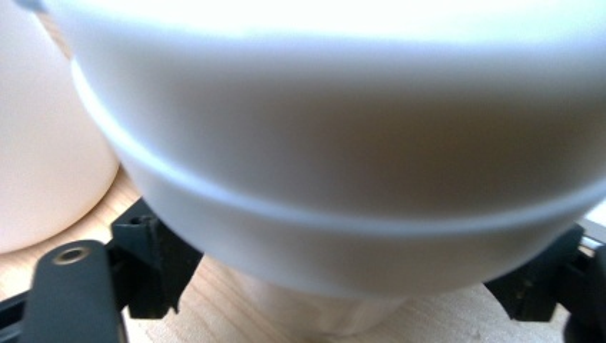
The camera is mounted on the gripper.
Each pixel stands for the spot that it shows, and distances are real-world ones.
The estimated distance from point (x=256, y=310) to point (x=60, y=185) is 95mm.
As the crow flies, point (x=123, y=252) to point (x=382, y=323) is 93mm.
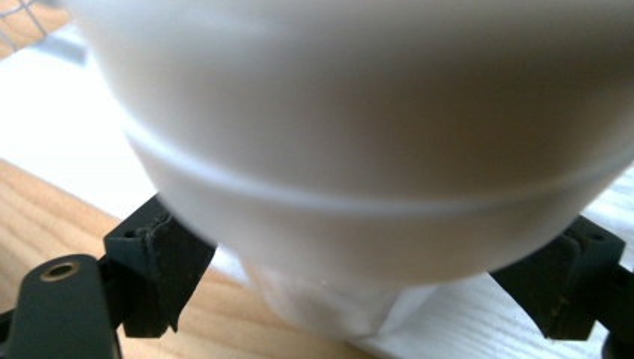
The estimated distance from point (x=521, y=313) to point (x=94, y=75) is 271mm.
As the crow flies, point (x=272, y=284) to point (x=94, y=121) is 148mm.
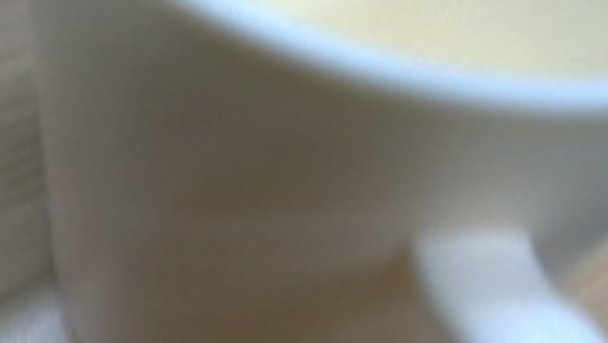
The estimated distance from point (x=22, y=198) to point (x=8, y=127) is 20mm.
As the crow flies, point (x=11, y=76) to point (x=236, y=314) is 103mm.
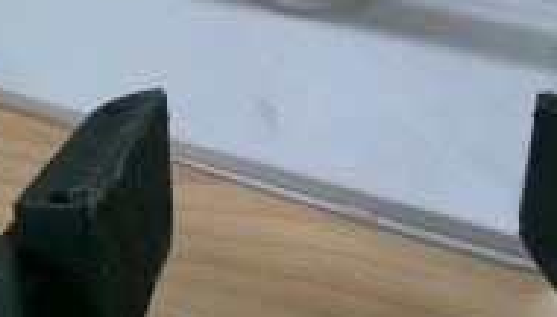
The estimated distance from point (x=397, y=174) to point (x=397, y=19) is 77mm.
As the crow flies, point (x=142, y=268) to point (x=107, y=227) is 15mm.
